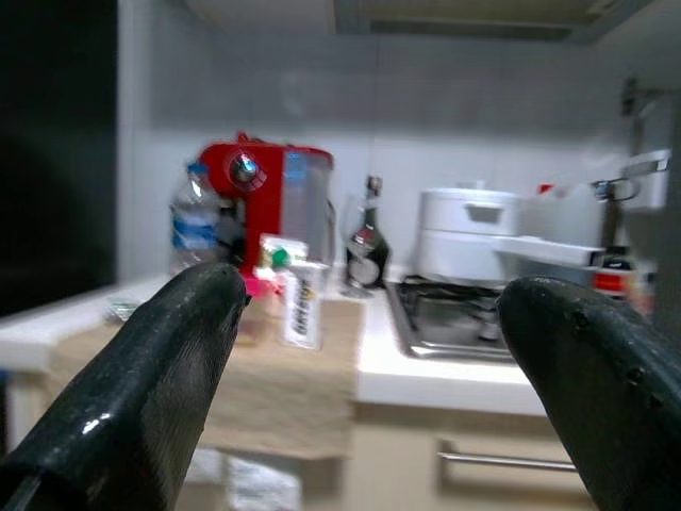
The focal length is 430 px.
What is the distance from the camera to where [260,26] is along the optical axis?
95.7cm

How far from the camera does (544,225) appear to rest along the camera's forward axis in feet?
2.87

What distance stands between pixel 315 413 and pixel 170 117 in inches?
32.31

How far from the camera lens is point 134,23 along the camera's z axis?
38.32 inches

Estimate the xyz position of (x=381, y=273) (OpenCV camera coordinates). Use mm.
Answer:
(91, 42, 899)

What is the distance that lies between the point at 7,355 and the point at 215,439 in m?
0.25

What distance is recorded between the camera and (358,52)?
3.162 feet

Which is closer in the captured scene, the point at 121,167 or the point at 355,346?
the point at 355,346

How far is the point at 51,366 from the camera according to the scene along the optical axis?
0.46 metres

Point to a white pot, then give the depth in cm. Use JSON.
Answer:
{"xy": [468, 245], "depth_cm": 77.8}

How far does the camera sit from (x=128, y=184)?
3.341 ft

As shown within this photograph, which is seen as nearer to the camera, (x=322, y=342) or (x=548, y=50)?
(x=322, y=342)

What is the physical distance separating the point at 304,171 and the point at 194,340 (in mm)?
741

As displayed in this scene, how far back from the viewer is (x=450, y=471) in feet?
1.56

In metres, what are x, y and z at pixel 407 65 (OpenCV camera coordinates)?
(0.157, -0.426, 0.963)

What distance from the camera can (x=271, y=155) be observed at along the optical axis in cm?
77.7

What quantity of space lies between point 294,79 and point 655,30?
773mm

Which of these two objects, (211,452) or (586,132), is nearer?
(211,452)

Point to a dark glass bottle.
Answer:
(367, 257)
